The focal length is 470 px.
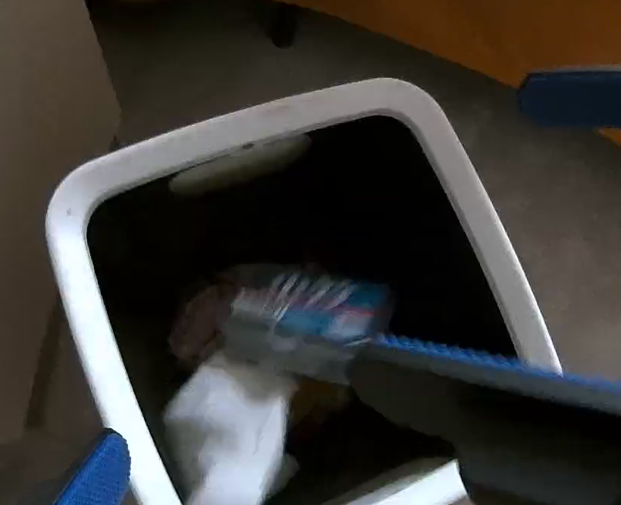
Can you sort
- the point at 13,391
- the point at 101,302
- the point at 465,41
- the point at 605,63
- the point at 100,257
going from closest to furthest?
the point at 101,302 → the point at 100,257 → the point at 13,391 → the point at 605,63 → the point at 465,41

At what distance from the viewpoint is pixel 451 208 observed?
22.8 centimetres

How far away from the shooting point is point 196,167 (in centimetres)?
21.7

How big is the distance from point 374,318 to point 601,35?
0.36 metres

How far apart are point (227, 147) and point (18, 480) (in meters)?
0.42

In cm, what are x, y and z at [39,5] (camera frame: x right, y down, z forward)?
(-17.0, -16.3, 23.0)

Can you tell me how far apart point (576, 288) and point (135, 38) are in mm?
688

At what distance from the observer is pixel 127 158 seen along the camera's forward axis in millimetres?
204

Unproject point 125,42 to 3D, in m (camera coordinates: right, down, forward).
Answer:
(-0.249, -0.292, 0.557)

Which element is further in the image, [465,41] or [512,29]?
[465,41]

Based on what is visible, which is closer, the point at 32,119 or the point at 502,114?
the point at 32,119

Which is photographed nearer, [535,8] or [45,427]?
[535,8]

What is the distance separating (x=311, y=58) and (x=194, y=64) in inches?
6.06

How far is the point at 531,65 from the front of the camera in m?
0.43

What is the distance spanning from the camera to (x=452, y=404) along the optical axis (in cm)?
5.4

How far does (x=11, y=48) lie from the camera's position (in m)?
0.22

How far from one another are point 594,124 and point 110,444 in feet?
0.49

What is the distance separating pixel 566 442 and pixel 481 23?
459mm

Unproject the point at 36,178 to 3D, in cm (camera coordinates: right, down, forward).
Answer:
(-20.4, -6.1, 30.5)

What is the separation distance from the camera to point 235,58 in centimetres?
57.5

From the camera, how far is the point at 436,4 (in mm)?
399

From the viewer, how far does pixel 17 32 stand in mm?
220

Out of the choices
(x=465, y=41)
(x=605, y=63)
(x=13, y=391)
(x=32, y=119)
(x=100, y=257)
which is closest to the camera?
(x=100, y=257)
